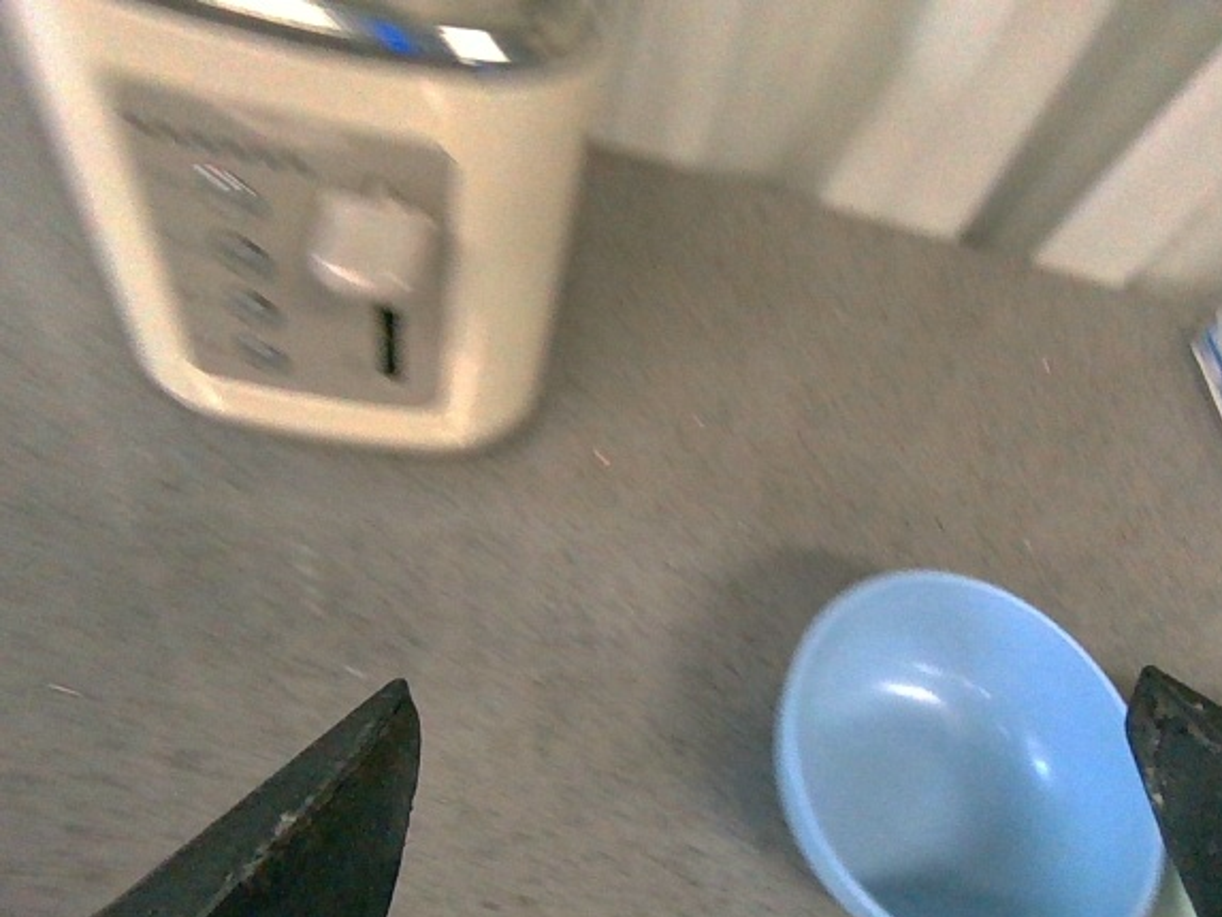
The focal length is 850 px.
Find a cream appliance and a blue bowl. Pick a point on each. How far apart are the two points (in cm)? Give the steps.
Cream appliance: pixel (325, 186), depth ≈ 23.6 cm
Blue bowl: pixel (965, 800), depth ≈ 33.2 cm
Gap in the image plane ≈ 29.2 cm
Depth gap = 33.2 - 23.6 = 9.6 cm
Total distance = √(gap in the image plane² + depth gap²) = √(29.2² + 9.6²) = 30.7 cm
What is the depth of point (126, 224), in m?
0.249
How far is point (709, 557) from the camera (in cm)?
37.9
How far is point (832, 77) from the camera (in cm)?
46.4
